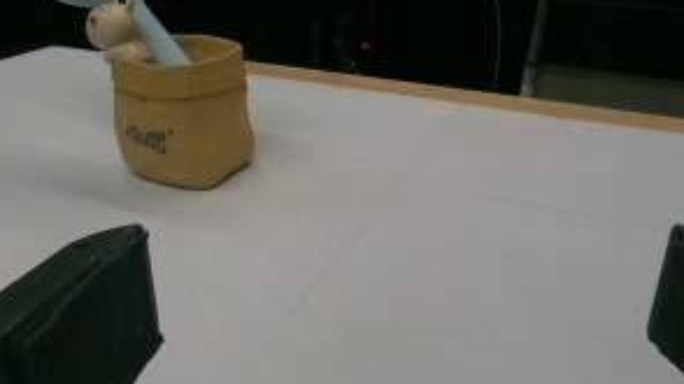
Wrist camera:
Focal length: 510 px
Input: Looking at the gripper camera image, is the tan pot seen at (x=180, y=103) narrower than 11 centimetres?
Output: Yes.
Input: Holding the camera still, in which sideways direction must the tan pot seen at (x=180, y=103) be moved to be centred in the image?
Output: right
